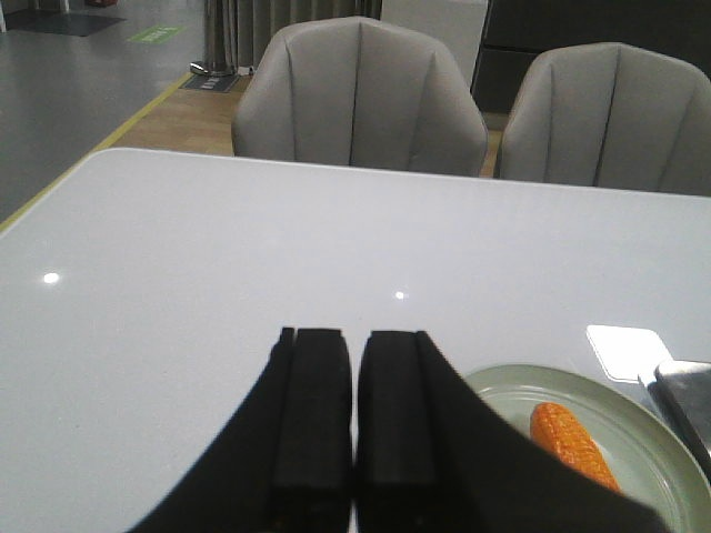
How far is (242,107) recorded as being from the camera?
1.008 meters

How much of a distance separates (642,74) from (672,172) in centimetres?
20.9

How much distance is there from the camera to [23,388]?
444 millimetres

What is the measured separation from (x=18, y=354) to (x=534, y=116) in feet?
3.122

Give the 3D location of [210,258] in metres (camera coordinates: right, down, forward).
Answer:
(-0.167, 0.018, 0.623)

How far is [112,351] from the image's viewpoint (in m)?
0.486

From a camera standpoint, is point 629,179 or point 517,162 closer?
point 517,162

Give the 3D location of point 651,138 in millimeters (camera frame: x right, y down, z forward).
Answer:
(606, -213, 1127)

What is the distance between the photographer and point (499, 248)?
69.6 centimetres

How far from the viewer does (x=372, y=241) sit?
0.684 metres

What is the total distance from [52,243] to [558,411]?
0.550 m

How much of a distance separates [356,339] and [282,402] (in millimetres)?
442

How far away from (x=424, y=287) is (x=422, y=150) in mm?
555

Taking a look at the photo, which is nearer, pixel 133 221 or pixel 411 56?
pixel 133 221

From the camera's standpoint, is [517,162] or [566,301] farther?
[517,162]

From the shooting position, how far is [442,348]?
0.523m

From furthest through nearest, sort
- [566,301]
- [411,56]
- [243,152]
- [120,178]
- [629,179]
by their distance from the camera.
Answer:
[629,179] → [411,56] → [243,152] → [120,178] → [566,301]

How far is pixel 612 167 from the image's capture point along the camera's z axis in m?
1.170

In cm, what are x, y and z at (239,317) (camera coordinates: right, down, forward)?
(-11.6, 7.4, 53.9)

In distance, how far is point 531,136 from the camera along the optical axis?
1.085m

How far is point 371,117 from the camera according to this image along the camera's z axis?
1.126 m

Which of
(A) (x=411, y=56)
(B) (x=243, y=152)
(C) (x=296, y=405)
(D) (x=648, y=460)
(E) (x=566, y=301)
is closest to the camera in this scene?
(C) (x=296, y=405)

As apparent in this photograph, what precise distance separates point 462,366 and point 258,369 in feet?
0.609
